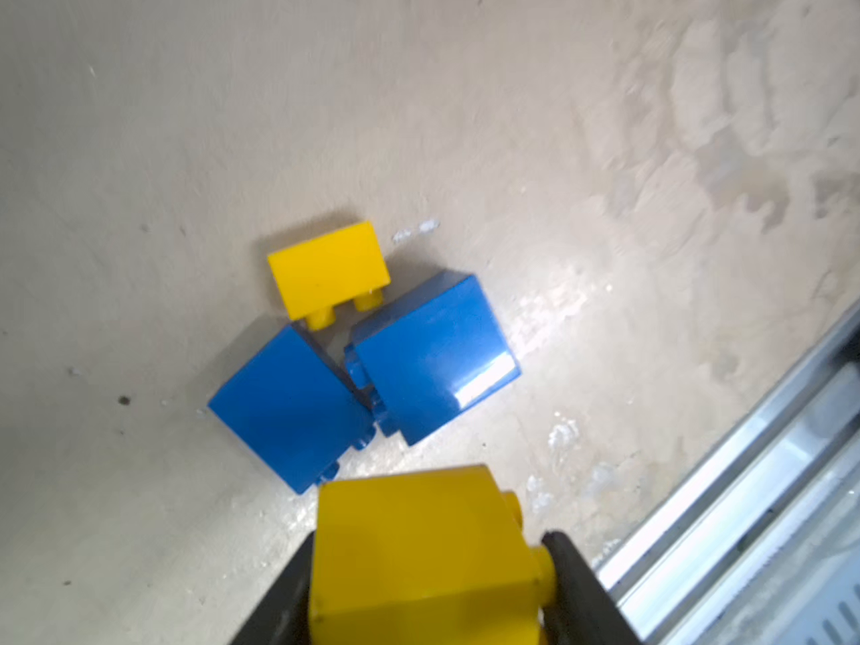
depth of the yellow brick at (331, 268)
(Unit: centimeters) Reply in plain English.
It's about 13.2 centimetres away.

The blue lego at (430, 352) is how far from the camera? (Unit: centimeters) Reply in plain English.
Around 12.4 centimetres.

How long would the yellow brick at (331, 268) be if I held it up to a ruler? (Unit: centimeters) Reply in plain English.
I'd guess 3.1 centimetres.

